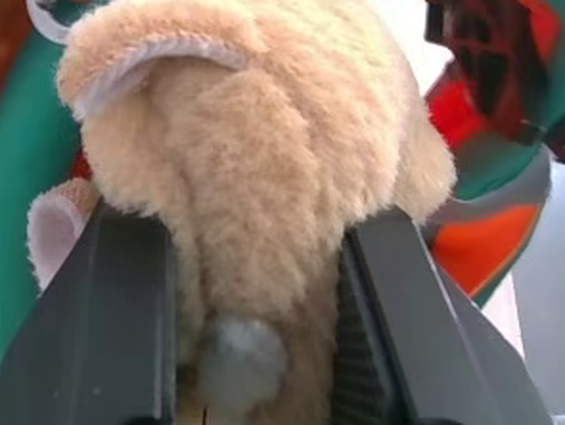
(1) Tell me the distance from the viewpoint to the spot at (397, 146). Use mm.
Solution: 84
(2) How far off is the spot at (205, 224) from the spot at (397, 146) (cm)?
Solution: 2.3
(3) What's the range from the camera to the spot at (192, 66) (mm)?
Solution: 79
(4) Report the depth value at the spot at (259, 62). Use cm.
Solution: 7.8
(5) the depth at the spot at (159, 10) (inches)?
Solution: 3.0
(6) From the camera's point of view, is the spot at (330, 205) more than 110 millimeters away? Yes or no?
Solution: No
